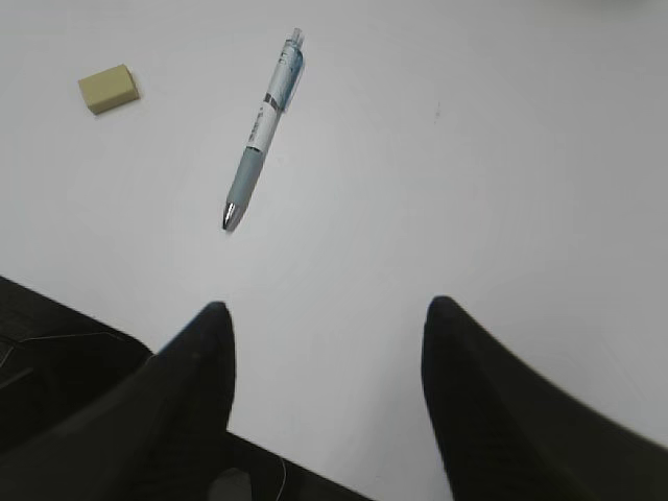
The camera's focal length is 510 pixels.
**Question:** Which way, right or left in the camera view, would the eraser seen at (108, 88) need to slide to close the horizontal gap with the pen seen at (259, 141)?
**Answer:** Right

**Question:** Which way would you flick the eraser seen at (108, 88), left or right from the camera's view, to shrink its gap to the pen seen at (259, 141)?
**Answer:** Right

